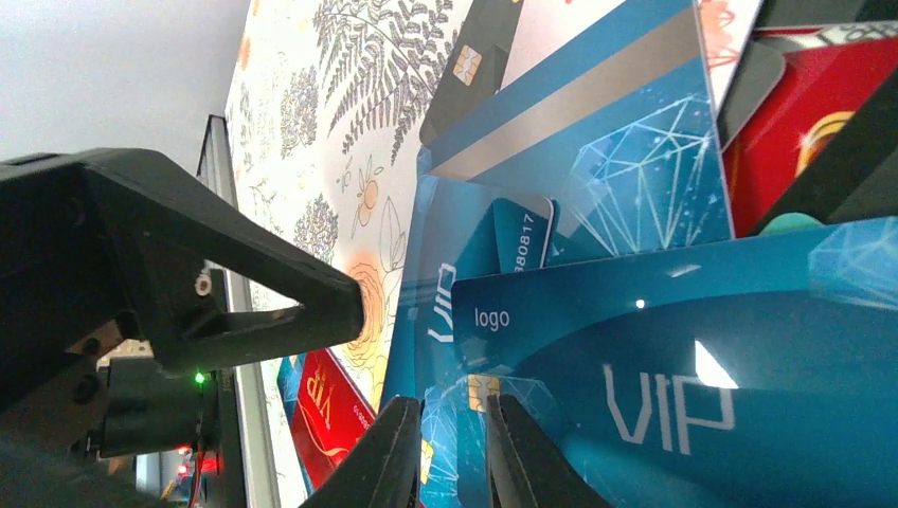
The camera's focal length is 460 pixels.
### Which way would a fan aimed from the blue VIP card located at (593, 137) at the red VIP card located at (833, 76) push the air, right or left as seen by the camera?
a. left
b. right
b

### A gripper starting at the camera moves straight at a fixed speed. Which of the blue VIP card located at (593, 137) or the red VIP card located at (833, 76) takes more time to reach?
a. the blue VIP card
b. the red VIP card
a

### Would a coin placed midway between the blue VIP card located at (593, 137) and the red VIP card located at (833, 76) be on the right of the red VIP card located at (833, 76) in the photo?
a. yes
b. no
b

